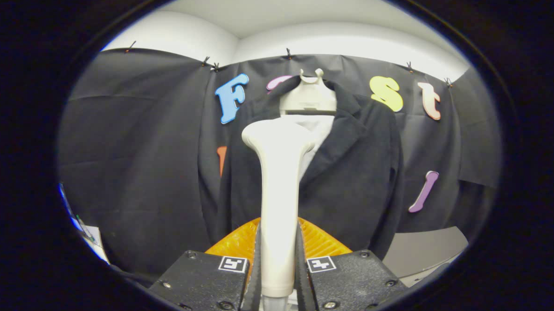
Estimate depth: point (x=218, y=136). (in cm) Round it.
89 cm
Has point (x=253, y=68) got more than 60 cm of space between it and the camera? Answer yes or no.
yes
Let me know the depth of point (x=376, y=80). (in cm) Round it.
58 cm
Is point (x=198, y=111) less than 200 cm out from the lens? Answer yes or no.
yes
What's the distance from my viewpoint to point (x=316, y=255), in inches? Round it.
3 in
